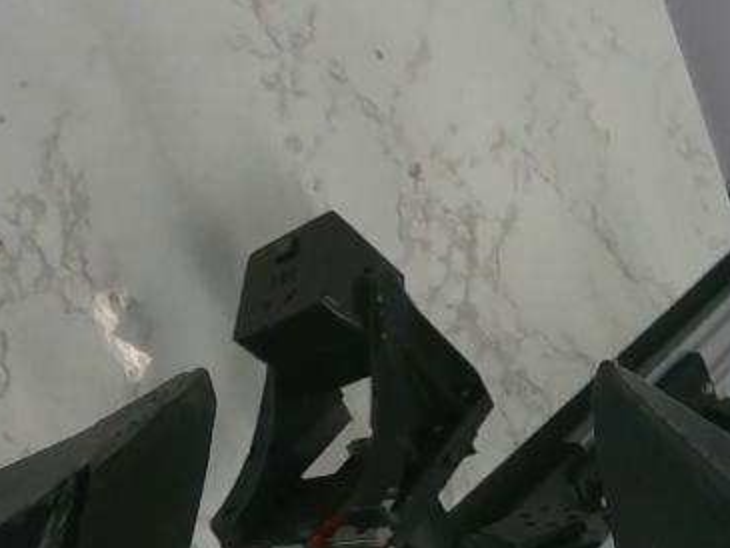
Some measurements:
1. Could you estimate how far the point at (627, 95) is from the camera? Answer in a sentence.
The estimated depth of the point at (627, 95) from the camera is 27.3 inches.
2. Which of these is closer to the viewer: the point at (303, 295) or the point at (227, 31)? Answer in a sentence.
Looking at the point at (303, 295) and the point at (227, 31), what sits nearer the lens is the point at (303, 295).
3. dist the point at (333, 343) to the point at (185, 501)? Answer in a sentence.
The straight-line distance between the point at (333, 343) and the point at (185, 501) is 9.1 inches.
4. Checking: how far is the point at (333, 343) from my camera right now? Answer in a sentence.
The point at (333, 343) sits 14.2 inches from the camera.
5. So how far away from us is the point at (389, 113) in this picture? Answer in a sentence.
The point at (389, 113) lies at roughly 21.6 inches from the camera.
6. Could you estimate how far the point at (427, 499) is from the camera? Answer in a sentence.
The camera sees the point at (427, 499) at a depth of 13.2 inches.
